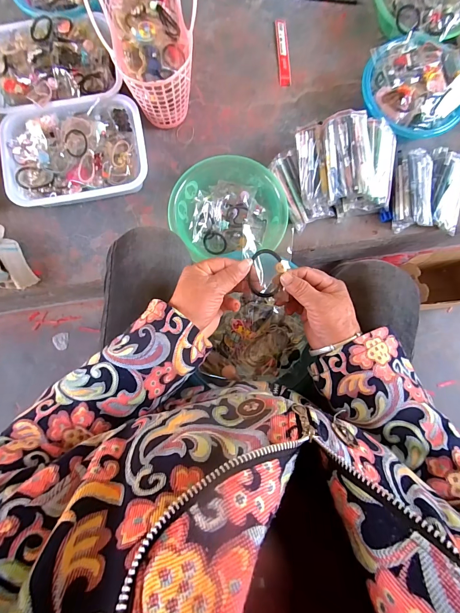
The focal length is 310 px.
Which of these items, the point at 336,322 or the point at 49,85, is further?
the point at 49,85

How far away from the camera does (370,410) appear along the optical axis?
32.5cm

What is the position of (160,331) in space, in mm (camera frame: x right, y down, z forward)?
(-71, 25, 317)

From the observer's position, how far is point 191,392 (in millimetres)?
376

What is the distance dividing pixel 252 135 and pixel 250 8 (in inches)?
13.26

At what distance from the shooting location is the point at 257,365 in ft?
1.48

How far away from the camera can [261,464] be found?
155 mm

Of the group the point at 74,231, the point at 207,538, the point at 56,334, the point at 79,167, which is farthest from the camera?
the point at 56,334

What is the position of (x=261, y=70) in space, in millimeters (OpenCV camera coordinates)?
(76, -568, 746)

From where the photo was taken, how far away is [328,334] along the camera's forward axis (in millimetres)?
346

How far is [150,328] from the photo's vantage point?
12.63 inches

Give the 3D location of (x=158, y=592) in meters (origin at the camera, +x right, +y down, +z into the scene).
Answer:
(-0.027, 0.109, 0.118)

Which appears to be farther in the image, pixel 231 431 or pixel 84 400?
pixel 84 400

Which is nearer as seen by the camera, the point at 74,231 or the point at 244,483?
the point at 244,483

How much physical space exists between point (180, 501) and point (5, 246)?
722 mm

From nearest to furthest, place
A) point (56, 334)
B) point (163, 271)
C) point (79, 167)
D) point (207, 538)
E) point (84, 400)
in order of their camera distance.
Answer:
1. point (207, 538)
2. point (84, 400)
3. point (163, 271)
4. point (79, 167)
5. point (56, 334)

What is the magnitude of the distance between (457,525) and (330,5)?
106.9 cm

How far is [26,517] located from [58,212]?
26.47 inches

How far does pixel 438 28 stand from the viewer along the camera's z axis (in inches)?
27.24

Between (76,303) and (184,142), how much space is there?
0.51 meters

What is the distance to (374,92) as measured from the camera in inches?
26.33

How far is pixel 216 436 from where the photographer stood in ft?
0.76

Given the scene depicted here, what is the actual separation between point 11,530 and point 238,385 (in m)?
0.24
